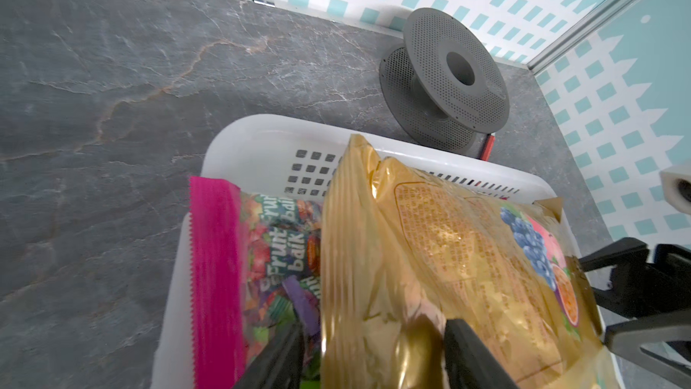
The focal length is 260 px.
**Looking at this photo, what's the depth of the basket at x=273, y=154? A rough figure will do.**
approx. 17 cm

**Looking at this photo, what's the depth of the grey perforated spool at x=464, y=86? A rough figure will do.**
approx. 36 cm

**In the wrist view, how should the gripper be shifted to sit in line with the basket at x=273, y=154? A rough figure will do.**
left: 6 cm, up: 3 cm

**Does reaching the grey perforated spool at x=464, y=86 mean moving the hand left or right?**
right

